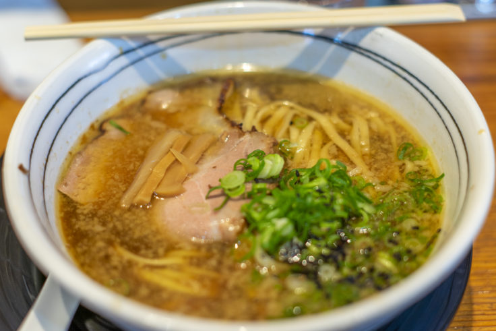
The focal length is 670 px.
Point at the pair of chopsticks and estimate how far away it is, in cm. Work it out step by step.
Position in the image: (253, 20)
Endpoints: (24, 34), (462, 13)
Size in the image = sqrt((462 - 24)^2 + (34 - 13)^2) = 439 px
True size ≈ 21.1 cm
Depth = focal length * true size / size in the image = 670 * 21.1 / 439 = 32.2 cm
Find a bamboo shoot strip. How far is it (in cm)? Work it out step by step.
Position in the image: (149, 164)
Endpoints: (121, 206), (173, 129)
Size in the image = sqrt((173 - 121)^2 + (206 - 129)^2) = 93 px
True size ≈ 4.2 cm
Depth = focal length * true size / size in the image = 670 * 4.2 / 93 = 30.3 cm
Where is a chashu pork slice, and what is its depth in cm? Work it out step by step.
Position in the image: (201, 208)
Endpoints: (178, 239), (254, 133)
Size in the image = sqrt((254 - 178)^2 + (239 - 133)^2) = 130 px
True size ≈ 5.6 cm
Depth = focal length * true size / size in the image = 670 * 5.6 / 130 = 28.9 cm
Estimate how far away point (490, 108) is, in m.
0.39
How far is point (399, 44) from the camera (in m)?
0.32
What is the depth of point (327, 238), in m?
0.27
